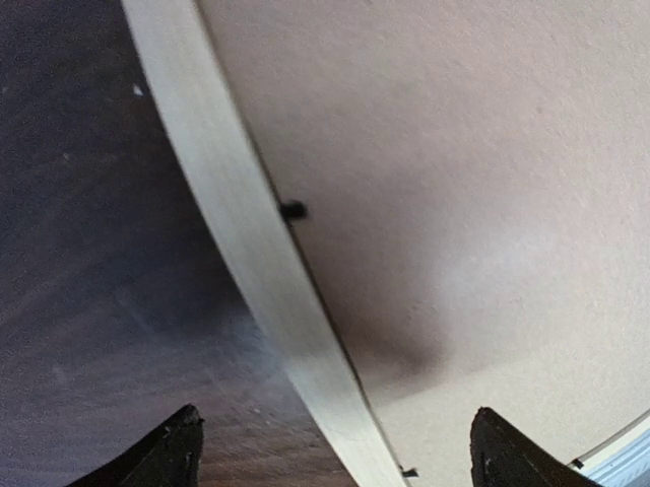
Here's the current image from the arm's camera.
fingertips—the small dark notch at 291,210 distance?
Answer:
6.6 cm.
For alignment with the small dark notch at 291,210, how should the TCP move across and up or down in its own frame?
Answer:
1.2 cm left, 6.0 cm up.
